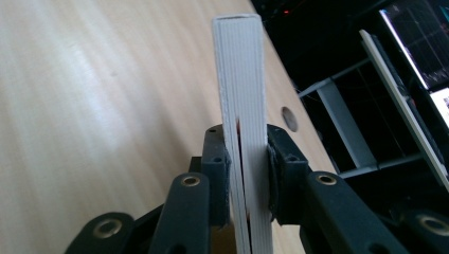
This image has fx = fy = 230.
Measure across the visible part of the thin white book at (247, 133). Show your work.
Actual size ≈ 1.5 cm
Opposite edges: (224, 136), (265, 132)
Apparent size = √((265 - 224)² + (136 - 132)²) = 41 px
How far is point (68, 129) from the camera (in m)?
0.157
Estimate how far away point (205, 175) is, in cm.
7.5
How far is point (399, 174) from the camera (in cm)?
163.3
